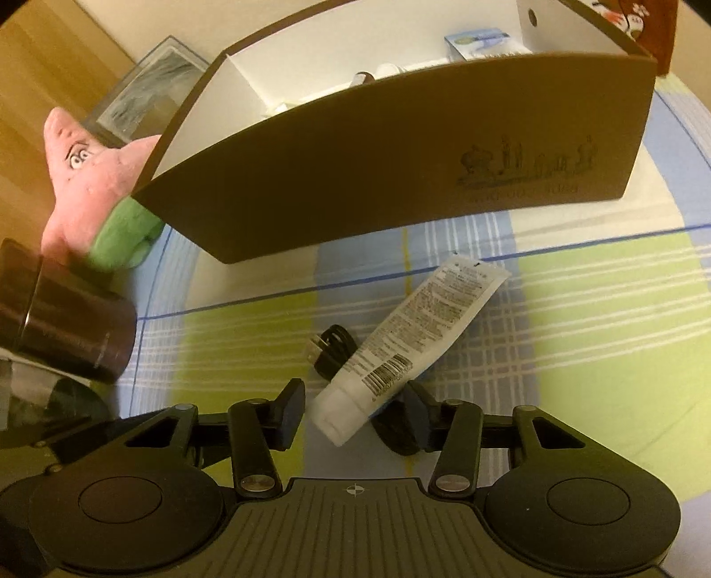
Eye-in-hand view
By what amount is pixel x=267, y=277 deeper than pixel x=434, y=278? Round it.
approximately 7 centimetres
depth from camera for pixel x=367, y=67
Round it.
approximately 32 centimetres
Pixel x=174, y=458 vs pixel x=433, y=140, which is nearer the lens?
pixel x=174, y=458
